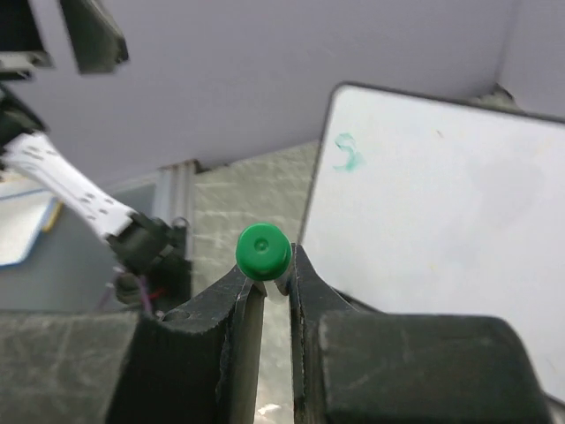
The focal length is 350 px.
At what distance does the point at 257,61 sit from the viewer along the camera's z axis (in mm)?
670

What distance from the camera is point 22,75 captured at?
224 millimetres

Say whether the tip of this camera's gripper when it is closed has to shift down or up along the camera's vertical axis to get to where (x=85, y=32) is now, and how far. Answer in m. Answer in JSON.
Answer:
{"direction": "up", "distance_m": 0.116}

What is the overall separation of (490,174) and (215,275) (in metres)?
0.453

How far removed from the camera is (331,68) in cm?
70.4

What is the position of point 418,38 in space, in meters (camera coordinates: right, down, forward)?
(0.257, -0.343, 0.688)

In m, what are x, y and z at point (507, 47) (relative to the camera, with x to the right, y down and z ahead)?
(0.464, -0.347, 0.730)

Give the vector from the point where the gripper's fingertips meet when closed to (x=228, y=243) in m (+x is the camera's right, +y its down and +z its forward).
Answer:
(-0.110, 0.044, 0.509)

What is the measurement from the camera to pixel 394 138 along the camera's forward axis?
1.457ft

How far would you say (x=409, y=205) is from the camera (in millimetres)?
449

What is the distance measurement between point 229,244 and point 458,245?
15.63 inches

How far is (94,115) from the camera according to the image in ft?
2.288

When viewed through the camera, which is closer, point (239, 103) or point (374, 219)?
point (374, 219)

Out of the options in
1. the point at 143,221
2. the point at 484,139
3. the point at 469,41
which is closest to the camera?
the point at 484,139

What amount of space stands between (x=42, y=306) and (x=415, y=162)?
2.297 ft

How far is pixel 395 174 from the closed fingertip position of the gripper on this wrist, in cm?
34.0

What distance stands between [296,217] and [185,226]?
0.732 ft

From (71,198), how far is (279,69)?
0.439m

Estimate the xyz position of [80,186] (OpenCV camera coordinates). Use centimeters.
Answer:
(-30.8, -3.4, 50.8)

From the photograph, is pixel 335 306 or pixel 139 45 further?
pixel 139 45

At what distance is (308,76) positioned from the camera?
0.709 m

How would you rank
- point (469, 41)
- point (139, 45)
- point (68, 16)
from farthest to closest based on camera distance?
1. point (469, 41)
2. point (139, 45)
3. point (68, 16)

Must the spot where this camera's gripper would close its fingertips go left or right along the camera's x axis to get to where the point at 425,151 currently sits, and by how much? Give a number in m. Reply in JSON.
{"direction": "right", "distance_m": 0.173}

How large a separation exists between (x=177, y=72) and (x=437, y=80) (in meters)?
0.556

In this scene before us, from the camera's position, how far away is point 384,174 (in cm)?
45.9

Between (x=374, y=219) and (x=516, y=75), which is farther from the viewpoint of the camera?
(x=516, y=75)

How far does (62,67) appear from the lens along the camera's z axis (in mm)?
620
